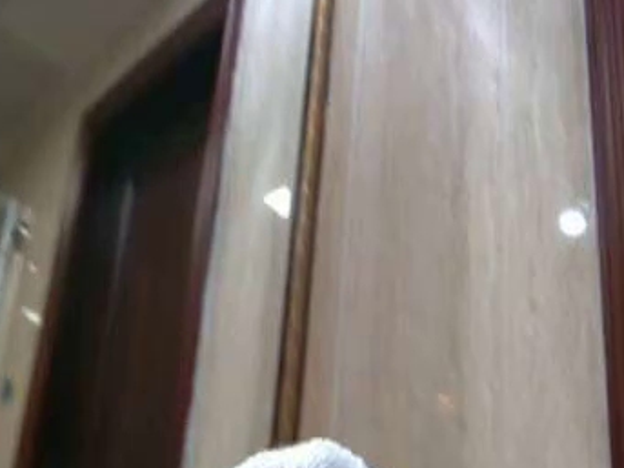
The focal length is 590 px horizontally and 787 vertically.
Question: what is distance of the point at [472, 337] to the camera
(A) 1102 millimeters
(B) 720 millimeters
Answer: (B) 720 millimeters

Question: Who's closer to the camera, the point at [401, 161] or the point at [608, 68]?
(A) the point at [608, 68]
(B) the point at [401, 161]
Answer: (A) the point at [608, 68]

Question: The point at [86, 192] is less than 700 millimeters from camera, true?
(A) No
(B) Yes
Answer: (A) No

Question: Which is at less depth: the point at [397, 454] or the point at [590, 394]?
(A) the point at [397, 454]
(B) the point at [590, 394]
Answer: (B) the point at [590, 394]

Question: The point at [484, 459] closer than 500 millimeters to the lens?
(A) Yes
(B) No
Answer: (B) No

Question: how far is the point at [590, 394] from the point at [86, 192] in real life
(A) 5372 millimeters
(B) 1275 millimeters
(C) 621 millimeters
(D) 2617 millimeters
Answer: (B) 1275 millimeters

Question: What's the spatial distance between the point at [608, 68] and the point at [401, 161]?
(A) 282 millimeters
(B) 156 millimeters
Answer: (A) 282 millimeters

